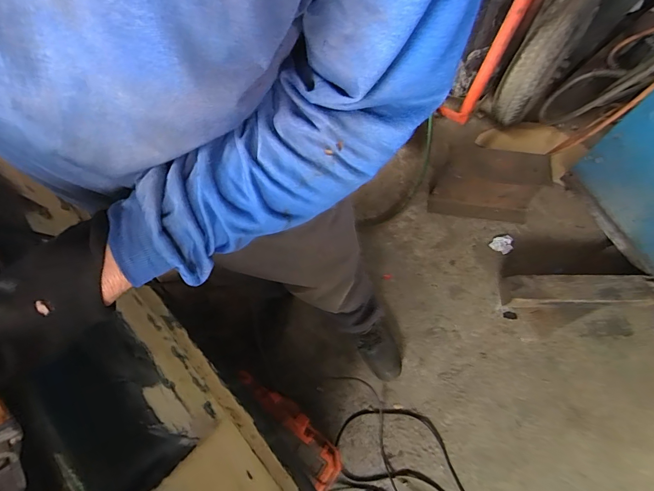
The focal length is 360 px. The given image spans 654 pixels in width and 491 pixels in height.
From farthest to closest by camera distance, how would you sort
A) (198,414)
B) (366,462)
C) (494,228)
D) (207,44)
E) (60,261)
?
1. (494,228)
2. (366,462)
3. (198,414)
4. (60,261)
5. (207,44)

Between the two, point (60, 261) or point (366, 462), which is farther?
point (366, 462)

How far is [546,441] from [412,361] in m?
0.412

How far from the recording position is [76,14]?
17.6 cm

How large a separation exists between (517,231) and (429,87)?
1.184 metres

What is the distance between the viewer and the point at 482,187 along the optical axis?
3.606 feet

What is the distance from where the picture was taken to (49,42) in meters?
0.199

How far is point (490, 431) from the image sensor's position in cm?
106.2

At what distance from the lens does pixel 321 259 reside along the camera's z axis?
553mm

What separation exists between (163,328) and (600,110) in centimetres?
129.3

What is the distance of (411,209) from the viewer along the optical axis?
53.52 inches

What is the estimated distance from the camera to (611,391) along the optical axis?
1024 mm

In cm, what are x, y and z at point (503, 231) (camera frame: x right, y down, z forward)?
(62.7, -4.8, 128.5)

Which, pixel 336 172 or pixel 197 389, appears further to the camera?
pixel 197 389

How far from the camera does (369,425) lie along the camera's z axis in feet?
3.543

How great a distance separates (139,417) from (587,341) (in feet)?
3.957

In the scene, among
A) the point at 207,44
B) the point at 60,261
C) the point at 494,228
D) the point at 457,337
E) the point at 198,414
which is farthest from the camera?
the point at 494,228

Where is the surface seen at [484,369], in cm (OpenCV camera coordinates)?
(49.2, 38.6, 112.9)

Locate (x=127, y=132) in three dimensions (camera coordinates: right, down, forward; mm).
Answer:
(-135, -77, 245)

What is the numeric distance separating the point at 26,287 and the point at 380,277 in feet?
3.762

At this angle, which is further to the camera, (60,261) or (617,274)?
(617,274)

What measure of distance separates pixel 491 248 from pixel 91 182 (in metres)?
1.265

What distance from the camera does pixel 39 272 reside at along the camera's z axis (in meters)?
0.231
